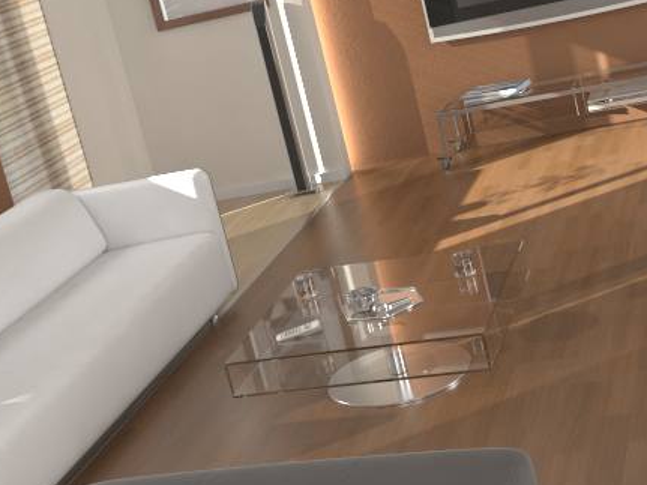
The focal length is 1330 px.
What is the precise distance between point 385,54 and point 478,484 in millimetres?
5092

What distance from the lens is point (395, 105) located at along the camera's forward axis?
8055mm

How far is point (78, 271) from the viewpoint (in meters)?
5.89

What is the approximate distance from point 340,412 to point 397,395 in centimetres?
21

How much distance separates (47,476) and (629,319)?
2122mm

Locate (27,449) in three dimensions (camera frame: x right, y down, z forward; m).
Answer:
(-0.96, 0.67, 4.29)

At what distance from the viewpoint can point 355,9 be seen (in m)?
7.93

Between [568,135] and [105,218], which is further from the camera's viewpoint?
[568,135]

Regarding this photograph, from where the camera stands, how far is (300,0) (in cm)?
774

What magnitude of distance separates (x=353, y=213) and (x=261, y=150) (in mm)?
1153

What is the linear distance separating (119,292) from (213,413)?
0.75 metres

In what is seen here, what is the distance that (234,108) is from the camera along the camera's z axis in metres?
8.07

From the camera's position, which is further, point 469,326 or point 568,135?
point 568,135

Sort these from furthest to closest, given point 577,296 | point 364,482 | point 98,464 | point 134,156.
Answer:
point 134,156, point 577,296, point 98,464, point 364,482

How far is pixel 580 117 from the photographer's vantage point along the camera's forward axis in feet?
25.5

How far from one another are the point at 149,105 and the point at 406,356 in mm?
4151

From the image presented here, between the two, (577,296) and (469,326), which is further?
(577,296)

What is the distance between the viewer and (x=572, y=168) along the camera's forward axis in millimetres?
6988

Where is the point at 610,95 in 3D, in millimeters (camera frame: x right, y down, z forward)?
(1570, -809, 7361)

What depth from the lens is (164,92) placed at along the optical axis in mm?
8170

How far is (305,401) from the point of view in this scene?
482 centimetres

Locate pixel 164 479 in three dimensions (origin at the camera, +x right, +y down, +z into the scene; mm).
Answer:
(-432, 642, 3609)

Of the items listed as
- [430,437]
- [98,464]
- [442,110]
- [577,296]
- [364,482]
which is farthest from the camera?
[442,110]
